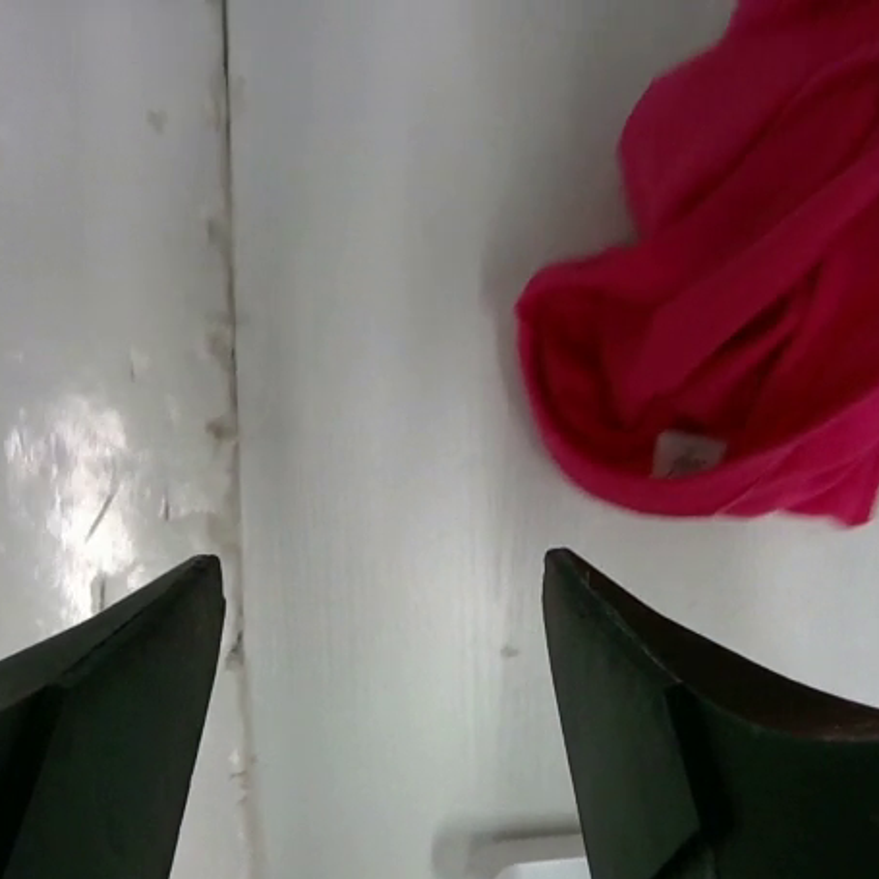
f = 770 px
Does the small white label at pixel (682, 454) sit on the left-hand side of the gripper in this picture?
Nope.
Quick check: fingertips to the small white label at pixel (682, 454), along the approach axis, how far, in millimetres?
112 mm.
